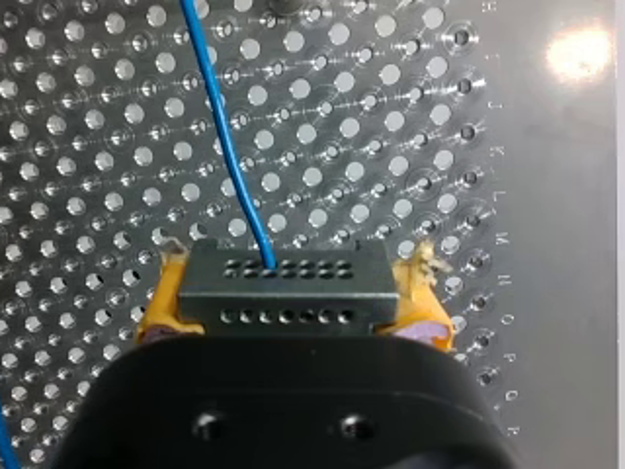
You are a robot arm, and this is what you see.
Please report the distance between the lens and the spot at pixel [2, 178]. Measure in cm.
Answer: Somewhere near 28.9cm.
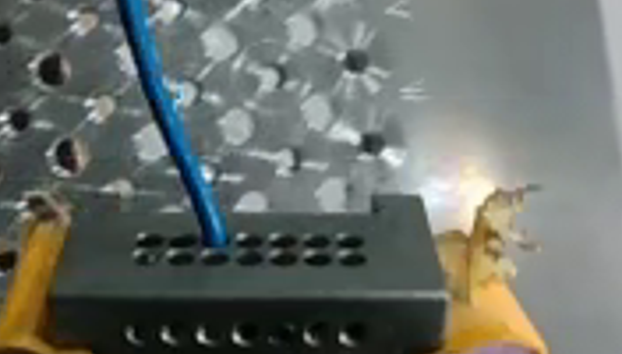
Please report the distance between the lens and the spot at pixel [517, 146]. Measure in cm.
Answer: Somewhere near 25.8cm.
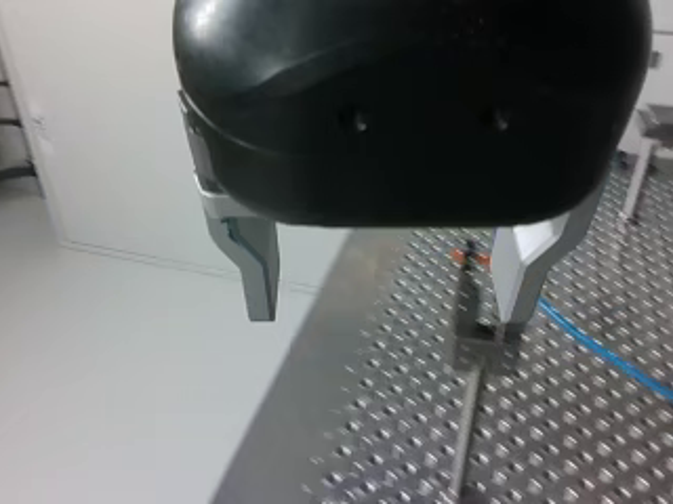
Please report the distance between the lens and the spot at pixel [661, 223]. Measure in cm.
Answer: Somewhere near 61.3cm.
